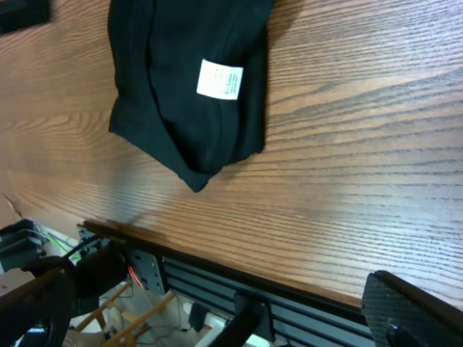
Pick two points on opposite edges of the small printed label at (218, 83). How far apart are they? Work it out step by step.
Actual size: about 2.4 cm
Edge pixels: (216, 97), (222, 66)
Size in the image = sqrt((222 - 216)^2 + (97 - 66)^2) = 32 px
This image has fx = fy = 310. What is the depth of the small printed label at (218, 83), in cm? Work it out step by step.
Distance from the camera = focal length * actual size / size in the image = 310 * 2.4 / 32 = 23.2 cm
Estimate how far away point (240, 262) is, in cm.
37.1
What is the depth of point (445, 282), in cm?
23.5
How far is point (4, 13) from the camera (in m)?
0.151
